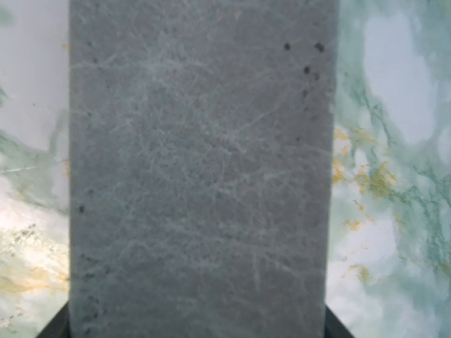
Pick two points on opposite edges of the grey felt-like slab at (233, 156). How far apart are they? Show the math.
Actual size ≈ 6.3 cm
Edge pixels: (70, 156), (331, 157)
Size in pixels = √((331 - 70)² + (157 - 156)²) = 261 px
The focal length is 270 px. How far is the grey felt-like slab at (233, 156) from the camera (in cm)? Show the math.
Distance = focal length × actual size / size in pixels = 270 × 6.3 / 261 = 6.5 cm
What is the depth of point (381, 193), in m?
0.169
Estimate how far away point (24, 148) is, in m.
0.105
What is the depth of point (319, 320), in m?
0.070
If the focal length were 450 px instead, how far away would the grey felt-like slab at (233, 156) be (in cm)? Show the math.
Distance = focal length × actual size / size in pixels = 450 × 6.3 / 261 = 10.9 cm
